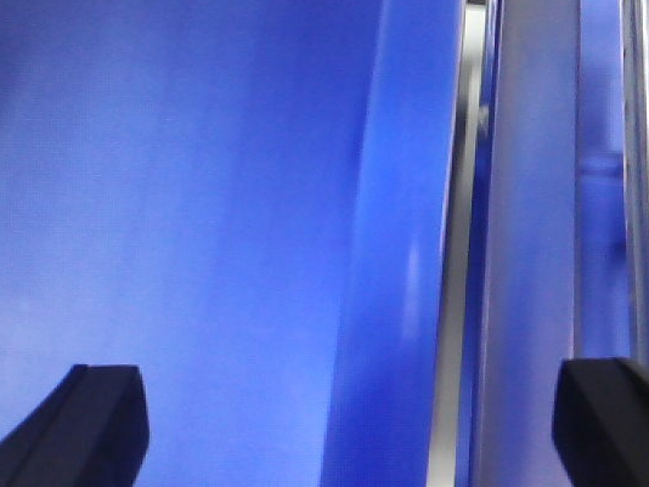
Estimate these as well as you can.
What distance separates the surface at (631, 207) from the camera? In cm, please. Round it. Roughly 29 cm.
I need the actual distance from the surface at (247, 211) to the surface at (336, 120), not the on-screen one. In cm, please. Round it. Straight line: 6 cm.
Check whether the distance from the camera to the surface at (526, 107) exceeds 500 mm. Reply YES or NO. NO
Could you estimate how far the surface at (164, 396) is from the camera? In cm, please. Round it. It's 24 cm away.
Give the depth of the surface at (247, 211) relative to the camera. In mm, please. 270 mm from the camera.
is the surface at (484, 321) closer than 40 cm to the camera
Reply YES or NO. YES
